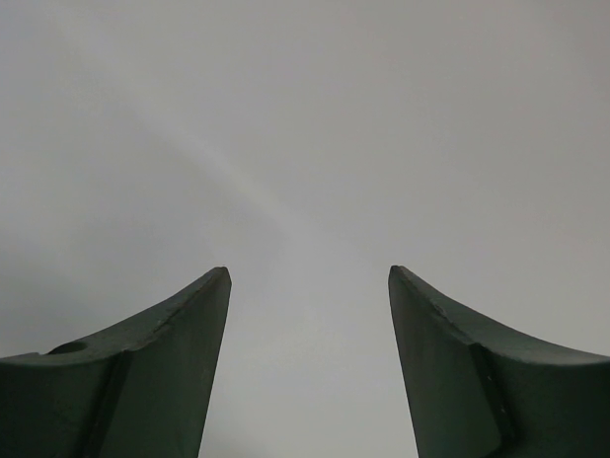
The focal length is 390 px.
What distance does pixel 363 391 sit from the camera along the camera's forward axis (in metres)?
0.297

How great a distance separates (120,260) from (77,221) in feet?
0.123

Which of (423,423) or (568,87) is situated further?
(568,87)

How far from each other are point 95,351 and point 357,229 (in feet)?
0.778

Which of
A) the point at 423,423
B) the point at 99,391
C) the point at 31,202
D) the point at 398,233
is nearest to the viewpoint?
the point at 99,391

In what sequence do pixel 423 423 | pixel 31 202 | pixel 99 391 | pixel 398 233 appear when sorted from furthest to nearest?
pixel 398 233
pixel 31 202
pixel 423 423
pixel 99 391

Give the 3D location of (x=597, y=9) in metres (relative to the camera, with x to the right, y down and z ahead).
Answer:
(0.263, -0.197, 0.339)

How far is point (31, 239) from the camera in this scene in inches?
9.91

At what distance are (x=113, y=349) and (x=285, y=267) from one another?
21.2 centimetres

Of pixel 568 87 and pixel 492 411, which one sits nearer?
pixel 492 411

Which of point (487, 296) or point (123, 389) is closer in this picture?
point (123, 389)

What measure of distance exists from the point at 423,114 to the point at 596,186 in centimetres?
18.1

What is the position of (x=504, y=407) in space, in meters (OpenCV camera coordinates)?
(0.033, 0.029, 0.062)

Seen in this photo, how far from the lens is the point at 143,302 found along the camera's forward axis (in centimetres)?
26.5

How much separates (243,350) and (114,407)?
222mm

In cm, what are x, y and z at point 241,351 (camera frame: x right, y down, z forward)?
(-4.6, 8.9, 27.9)

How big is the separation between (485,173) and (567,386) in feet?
0.985

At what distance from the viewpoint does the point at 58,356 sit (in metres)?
0.066

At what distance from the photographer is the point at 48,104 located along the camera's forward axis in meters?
0.253

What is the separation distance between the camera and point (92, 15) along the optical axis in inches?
10.15

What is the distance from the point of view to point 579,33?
33.6 centimetres

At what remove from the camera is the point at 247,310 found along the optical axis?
27.9cm

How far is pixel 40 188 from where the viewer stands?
0.828 ft
